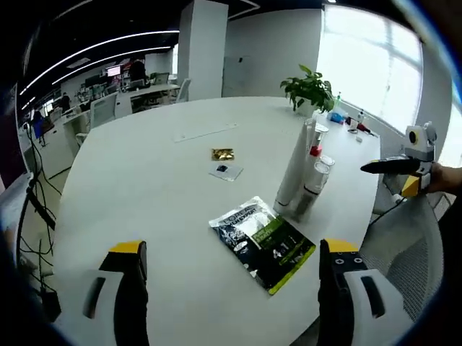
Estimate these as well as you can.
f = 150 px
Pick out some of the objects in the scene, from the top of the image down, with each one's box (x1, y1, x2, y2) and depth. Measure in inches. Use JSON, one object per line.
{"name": "green potted plant", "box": [280, 64, 334, 117], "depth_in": 31.4}
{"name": "gray mesh chair", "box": [154, 73, 170, 85], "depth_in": 110.9}
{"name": "gray mesh chair", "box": [175, 79, 191, 103], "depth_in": 66.9}
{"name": "blue plastic object", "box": [330, 112, 344, 124], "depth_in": 38.3}
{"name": "white cylindrical tube", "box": [274, 118, 316, 213], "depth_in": 8.9}
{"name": "gold foil packet", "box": [212, 148, 235, 161], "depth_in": 17.1}
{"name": "small white packet", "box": [209, 161, 243, 182], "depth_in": 14.7}

